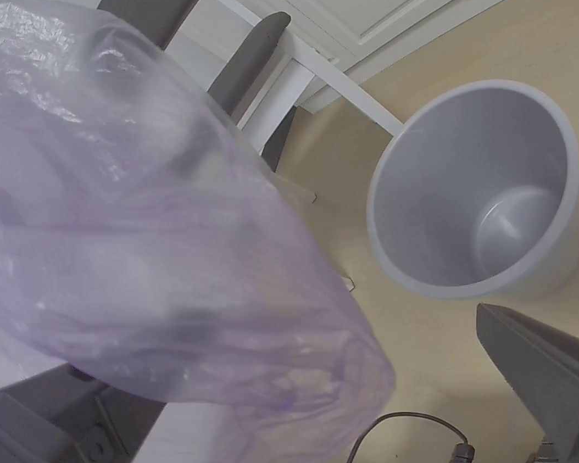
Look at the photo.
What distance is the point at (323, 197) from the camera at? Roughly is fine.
88 cm.
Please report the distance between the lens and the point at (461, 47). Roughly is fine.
55 cm.
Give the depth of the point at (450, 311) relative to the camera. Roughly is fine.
43 cm.
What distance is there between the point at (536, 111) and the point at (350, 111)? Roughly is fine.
81 cm.
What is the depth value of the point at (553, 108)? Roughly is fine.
15 cm.
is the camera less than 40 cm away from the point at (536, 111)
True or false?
True.
